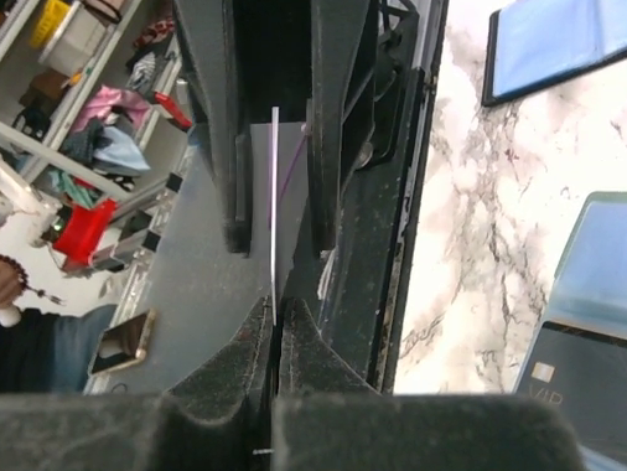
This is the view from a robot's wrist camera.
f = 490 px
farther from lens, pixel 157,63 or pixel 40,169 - pixel 157,63
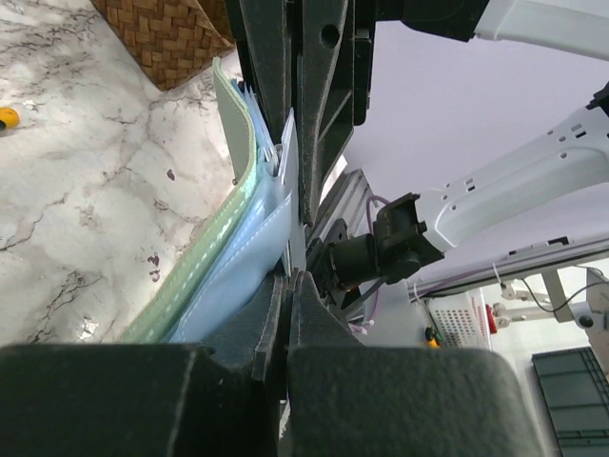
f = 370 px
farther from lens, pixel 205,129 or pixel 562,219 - pixel 562,219
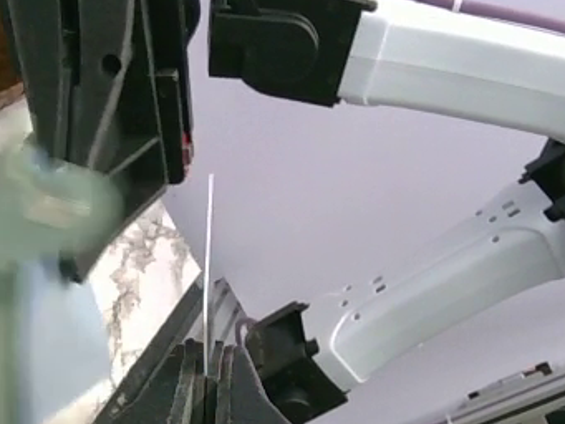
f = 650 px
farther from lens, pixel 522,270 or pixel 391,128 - pixel 391,128
